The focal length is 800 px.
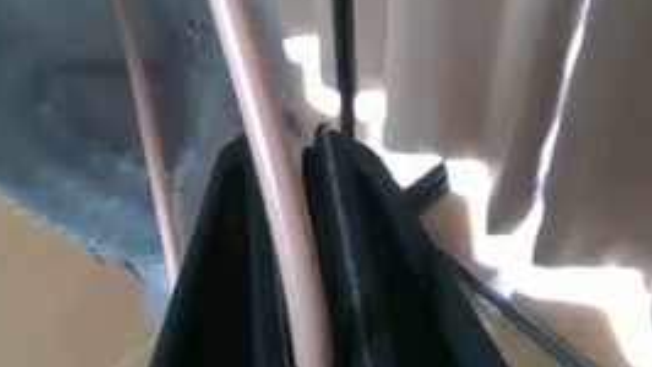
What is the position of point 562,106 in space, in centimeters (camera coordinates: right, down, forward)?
(25.2, -8.4, 88.8)

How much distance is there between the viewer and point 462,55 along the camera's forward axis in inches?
37.90

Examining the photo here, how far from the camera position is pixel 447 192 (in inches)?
47.67

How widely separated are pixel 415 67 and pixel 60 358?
67.1cm

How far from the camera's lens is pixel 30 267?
1.240 m

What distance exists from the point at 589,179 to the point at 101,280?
72.3 centimetres

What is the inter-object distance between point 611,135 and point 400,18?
0.276m

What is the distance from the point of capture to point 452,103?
1073mm

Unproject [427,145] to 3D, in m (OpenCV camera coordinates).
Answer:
(0.144, -0.056, 1.177)

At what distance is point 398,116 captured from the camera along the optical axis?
1.146 m

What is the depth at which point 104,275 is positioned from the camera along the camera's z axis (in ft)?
3.990

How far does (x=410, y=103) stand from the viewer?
1.112m

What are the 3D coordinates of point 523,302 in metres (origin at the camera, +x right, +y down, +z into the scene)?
(0.267, 0.163, 1.122)

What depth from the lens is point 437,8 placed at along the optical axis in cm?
92.7

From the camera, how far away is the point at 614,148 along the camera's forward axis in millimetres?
889
